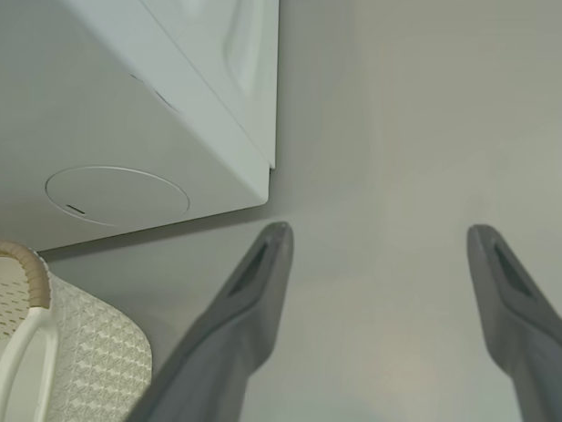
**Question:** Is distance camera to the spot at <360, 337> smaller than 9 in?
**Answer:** No.

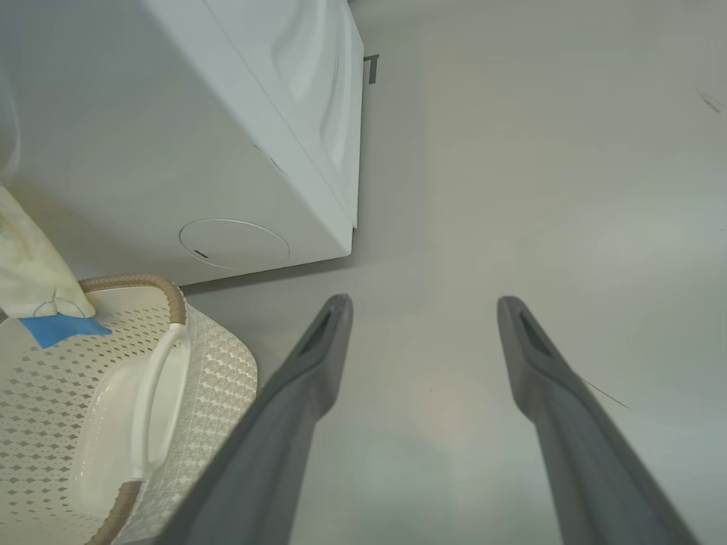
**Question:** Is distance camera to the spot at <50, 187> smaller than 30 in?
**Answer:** Yes.

